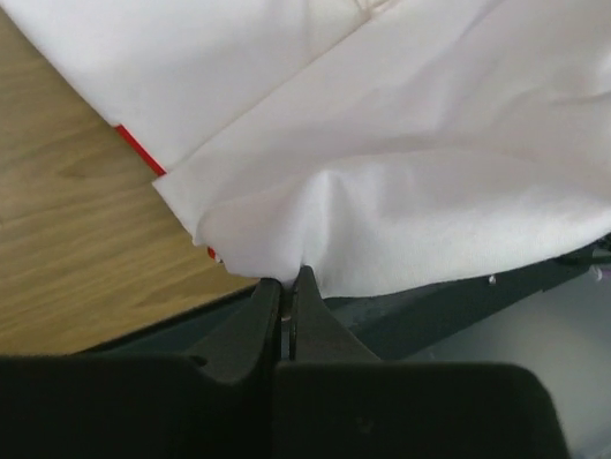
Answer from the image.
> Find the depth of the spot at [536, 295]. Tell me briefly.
45 centimeters.
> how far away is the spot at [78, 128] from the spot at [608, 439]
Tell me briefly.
Around 81 centimeters.
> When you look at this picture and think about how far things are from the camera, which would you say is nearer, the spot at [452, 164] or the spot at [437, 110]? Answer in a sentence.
The spot at [452, 164] is nearer.
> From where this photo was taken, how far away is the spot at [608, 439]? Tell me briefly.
Somewhere near 67 centimeters.
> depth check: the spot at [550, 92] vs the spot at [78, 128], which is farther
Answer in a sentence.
The spot at [78, 128] is further away.
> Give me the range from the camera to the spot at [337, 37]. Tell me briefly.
26 centimeters or so.
